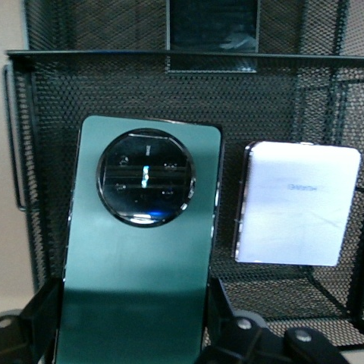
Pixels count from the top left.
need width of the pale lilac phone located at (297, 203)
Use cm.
7.7 cm

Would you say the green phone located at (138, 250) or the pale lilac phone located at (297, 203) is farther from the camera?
the pale lilac phone

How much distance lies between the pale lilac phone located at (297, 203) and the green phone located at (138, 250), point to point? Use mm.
118 mm

